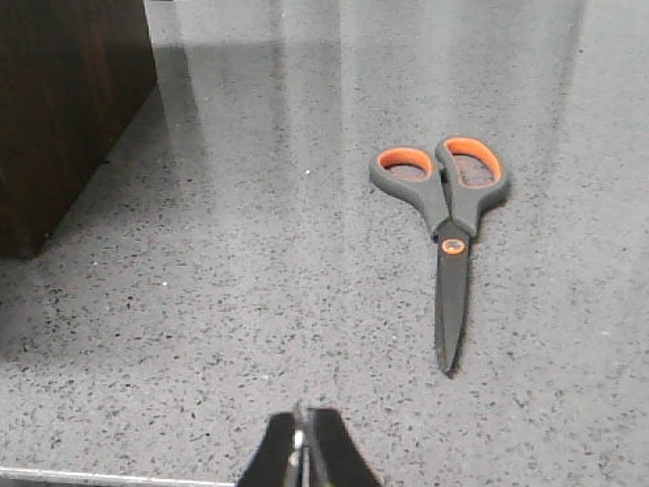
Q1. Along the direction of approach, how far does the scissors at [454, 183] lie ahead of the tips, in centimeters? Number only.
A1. 26.3

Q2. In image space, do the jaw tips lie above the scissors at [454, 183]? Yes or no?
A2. no

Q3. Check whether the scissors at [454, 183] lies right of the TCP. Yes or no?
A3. yes

